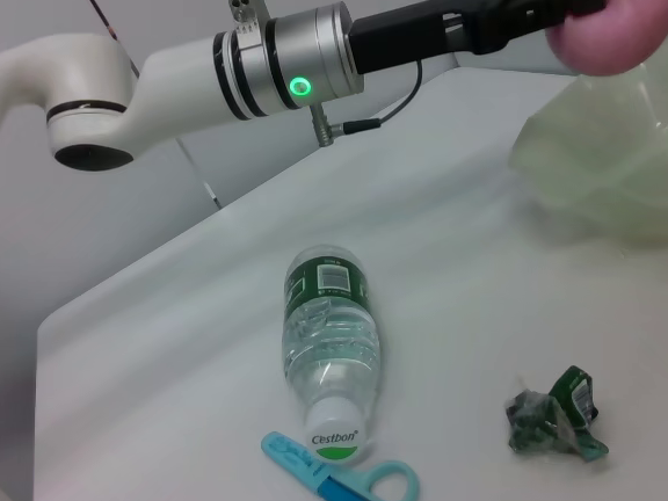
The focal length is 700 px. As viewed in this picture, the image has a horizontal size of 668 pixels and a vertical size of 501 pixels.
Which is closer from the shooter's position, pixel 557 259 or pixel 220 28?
pixel 557 259

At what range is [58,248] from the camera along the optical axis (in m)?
0.81

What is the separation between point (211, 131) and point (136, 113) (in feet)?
1.31

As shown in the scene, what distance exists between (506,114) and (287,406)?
0.40m

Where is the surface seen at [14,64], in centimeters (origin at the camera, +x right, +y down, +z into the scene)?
(-21.6, -12.6, 48.1)

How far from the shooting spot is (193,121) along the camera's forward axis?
18.33 inches

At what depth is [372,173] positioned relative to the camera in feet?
2.39

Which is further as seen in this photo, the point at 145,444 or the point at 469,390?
the point at 145,444

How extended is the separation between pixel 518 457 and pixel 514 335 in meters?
0.09

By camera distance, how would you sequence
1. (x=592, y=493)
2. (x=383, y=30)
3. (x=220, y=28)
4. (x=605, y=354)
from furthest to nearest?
(x=220, y=28), (x=383, y=30), (x=605, y=354), (x=592, y=493)

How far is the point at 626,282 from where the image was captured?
415 mm

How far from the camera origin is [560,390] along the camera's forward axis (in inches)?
12.82

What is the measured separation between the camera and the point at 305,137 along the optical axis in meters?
0.90

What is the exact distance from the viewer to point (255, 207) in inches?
31.58

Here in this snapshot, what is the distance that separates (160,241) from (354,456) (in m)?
0.57

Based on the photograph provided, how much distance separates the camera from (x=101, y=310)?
748mm

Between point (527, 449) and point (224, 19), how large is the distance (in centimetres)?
63.3

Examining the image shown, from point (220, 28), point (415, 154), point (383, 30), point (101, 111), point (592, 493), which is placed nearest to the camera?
point (592, 493)

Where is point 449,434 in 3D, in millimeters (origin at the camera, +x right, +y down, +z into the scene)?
(62, 98, 377)

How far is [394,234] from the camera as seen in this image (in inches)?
23.42

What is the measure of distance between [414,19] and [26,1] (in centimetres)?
49.7

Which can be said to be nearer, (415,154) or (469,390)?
(469,390)

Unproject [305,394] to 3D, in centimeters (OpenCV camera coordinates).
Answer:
(-1.6, 7.9, 38.8)
